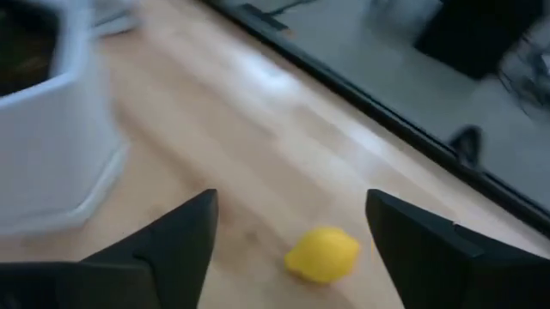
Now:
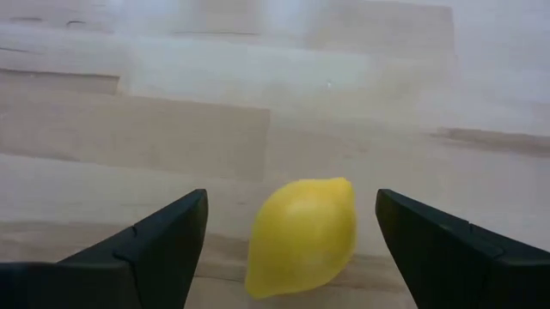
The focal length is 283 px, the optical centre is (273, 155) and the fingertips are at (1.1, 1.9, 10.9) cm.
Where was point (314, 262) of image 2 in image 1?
[325, 265]
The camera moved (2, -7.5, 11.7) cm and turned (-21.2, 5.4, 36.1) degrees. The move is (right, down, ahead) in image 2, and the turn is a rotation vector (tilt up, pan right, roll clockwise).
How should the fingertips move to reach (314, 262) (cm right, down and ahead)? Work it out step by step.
In image 1: (325, 265)
Lens distortion: small
Without the rotation = (325, 265) rotated by (21.2, -5.4, -36.1) degrees = (317, 121)
Shift in y = 121 - 262 = -141 px
Pixels from centre = 121 - 155 = -34 px
Depth = (focal length * move down - pixels from centre * move ahead) / shift = (283 * (-7.5) - (-34) * 11.7) / (-141) = (-2122.5 - (-397.8)) / (-141) = -1724.7 / (-141) = 12.2 cm
Right of the camera = (x - centre x) * depth / focal length = (314 - 273) * 12.2 / 283 = 1.8 cm
Down from the camera = (y - centre y) * depth / focal length = (262 - 155) * 12.2 / 283 = 4.6 cm
Offset = (right, down, depth) - fingertips = (1.8, 4.6, 12.2) - (1.1, 1.9, 10.9) = (0.7, 2.7, 1.3) cm
Would the fingertips close on that exact spot? no
